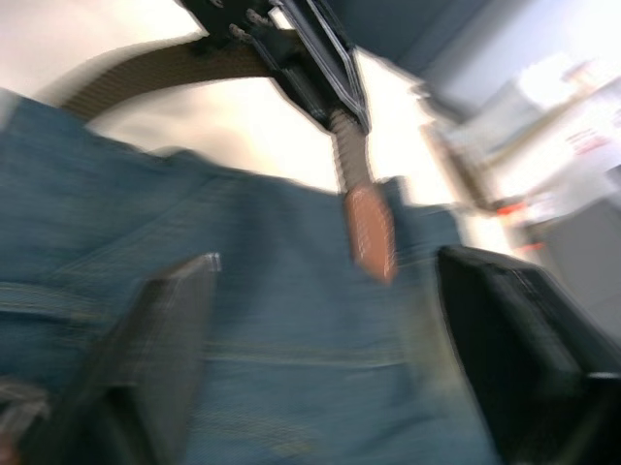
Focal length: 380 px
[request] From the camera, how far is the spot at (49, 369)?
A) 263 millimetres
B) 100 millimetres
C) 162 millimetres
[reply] C) 162 millimetres
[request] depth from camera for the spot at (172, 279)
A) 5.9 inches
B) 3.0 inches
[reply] B) 3.0 inches
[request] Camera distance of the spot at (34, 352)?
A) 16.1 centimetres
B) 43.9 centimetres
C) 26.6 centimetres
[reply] A) 16.1 centimetres
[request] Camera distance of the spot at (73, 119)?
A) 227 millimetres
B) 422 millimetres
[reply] A) 227 millimetres
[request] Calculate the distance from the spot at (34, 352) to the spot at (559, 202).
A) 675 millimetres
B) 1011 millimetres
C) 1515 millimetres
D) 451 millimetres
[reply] A) 675 millimetres
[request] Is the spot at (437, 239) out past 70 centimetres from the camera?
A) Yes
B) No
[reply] B) No
